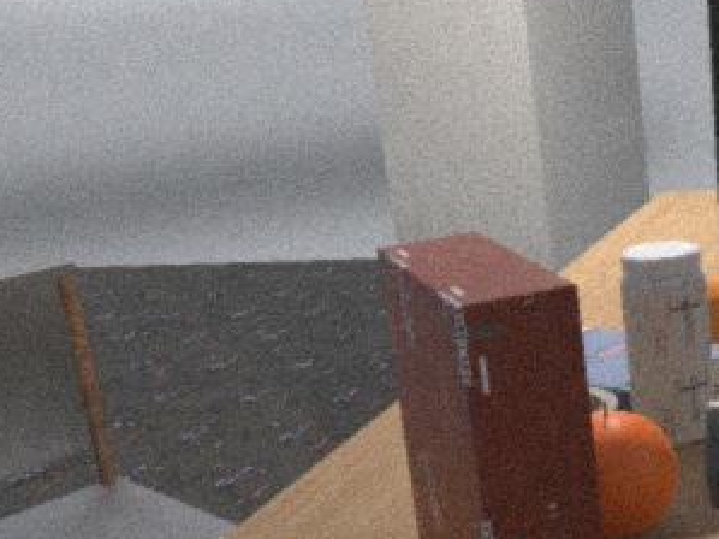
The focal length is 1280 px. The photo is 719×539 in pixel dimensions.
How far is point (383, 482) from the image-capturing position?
925 millimetres

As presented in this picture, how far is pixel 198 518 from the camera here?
2.099 meters

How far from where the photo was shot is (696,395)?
878mm

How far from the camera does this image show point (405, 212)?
2747mm

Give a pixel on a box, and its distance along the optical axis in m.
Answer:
(501, 448), 0.606 m

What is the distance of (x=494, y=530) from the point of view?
613 millimetres

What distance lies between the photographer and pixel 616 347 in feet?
3.522

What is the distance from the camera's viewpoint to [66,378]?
7.446ft

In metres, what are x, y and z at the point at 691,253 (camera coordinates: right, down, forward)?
(0.228, -0.012, 0.865)

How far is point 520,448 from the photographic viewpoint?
0.608 meters

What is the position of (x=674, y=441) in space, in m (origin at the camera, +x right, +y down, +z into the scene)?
(0.221, 0.122, 0.884)
